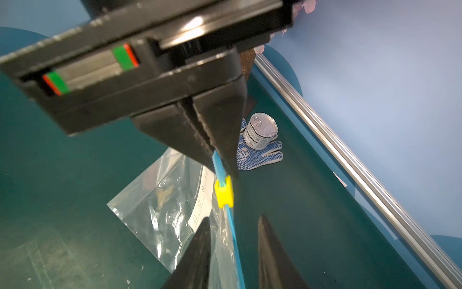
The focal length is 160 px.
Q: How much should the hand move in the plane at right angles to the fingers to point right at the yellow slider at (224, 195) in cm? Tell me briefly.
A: Roughly 0.5 centimeters to the left and 1.8 centimeters up.
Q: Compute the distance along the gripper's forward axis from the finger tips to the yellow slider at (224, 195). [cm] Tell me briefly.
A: 0.6 centimeters in the pointing direction.
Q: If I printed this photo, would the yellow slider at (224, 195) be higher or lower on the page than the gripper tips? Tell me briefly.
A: The yellow slider at (224, 195) is higher in the photo.
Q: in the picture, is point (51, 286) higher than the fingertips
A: No.
